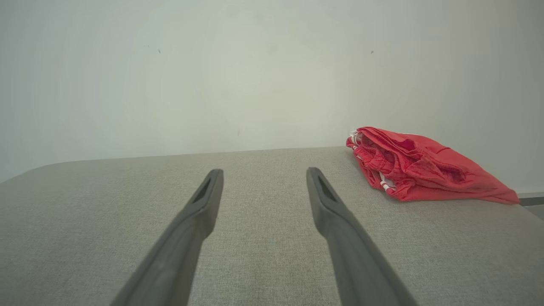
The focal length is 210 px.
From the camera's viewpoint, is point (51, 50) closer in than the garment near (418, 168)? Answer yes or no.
No
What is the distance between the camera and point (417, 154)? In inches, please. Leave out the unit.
11.0
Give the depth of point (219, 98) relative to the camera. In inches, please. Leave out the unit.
24.9
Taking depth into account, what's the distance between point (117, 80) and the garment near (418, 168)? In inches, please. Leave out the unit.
31.6
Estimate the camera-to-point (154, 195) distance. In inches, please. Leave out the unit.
13.4
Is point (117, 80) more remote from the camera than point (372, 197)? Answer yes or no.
Yes
